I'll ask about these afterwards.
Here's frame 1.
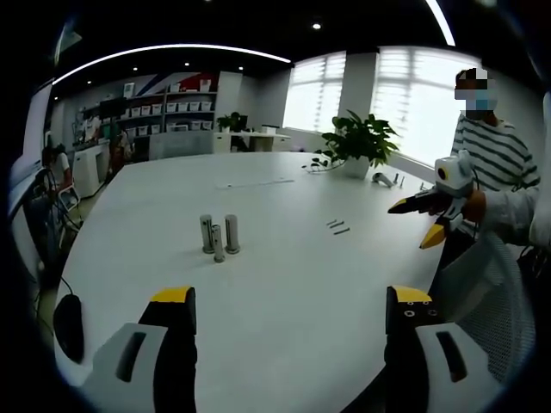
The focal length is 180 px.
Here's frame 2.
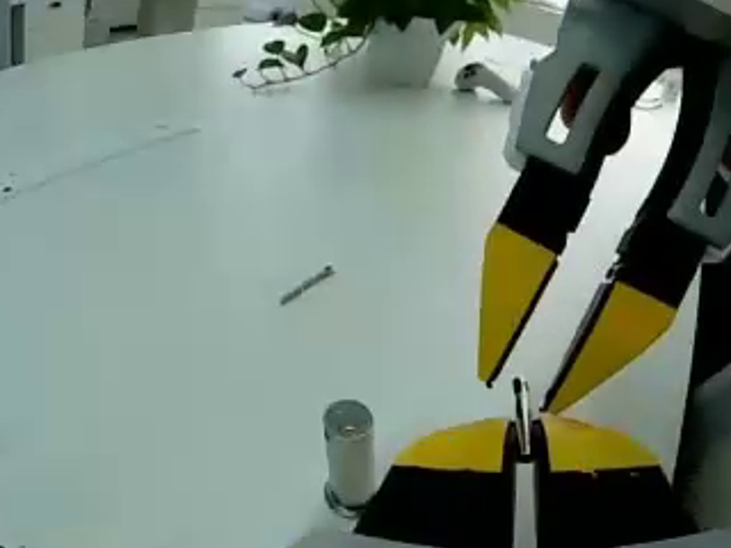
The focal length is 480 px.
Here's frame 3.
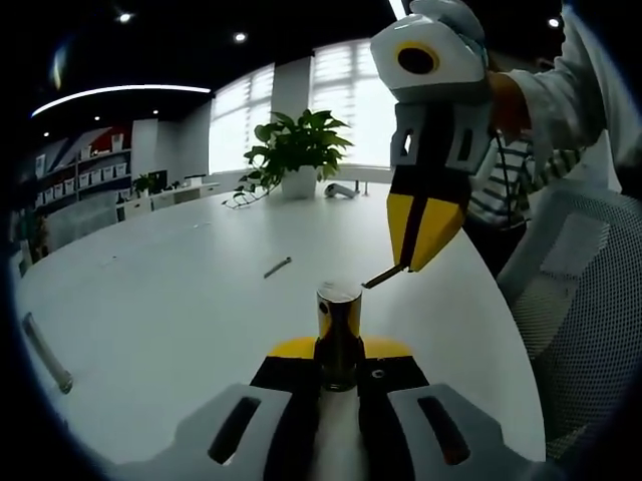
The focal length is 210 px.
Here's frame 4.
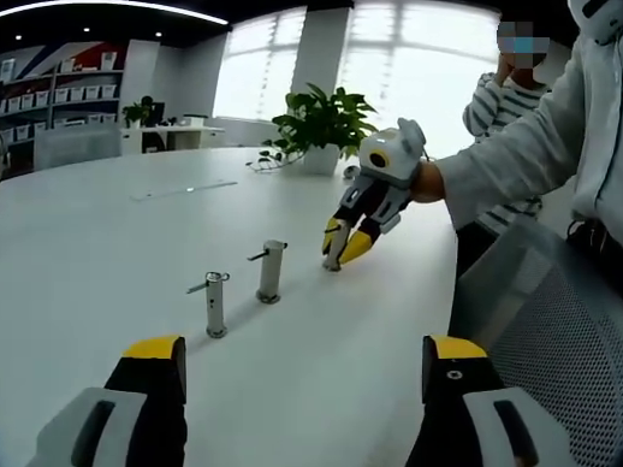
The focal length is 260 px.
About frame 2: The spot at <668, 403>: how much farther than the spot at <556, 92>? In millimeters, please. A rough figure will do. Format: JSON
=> {"answer_mm": 136}
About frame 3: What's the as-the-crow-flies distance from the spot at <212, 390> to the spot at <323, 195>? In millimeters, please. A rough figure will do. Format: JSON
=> {"answer_mm": 855}
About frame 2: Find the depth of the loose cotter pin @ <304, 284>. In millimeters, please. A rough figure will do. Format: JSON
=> {"answer_mm": 345}
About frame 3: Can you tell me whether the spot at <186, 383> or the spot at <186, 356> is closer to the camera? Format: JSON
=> {"answer": "spot at <186, 383>"}
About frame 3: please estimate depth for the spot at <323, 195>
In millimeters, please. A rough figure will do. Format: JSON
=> {"answer_mm": 890}
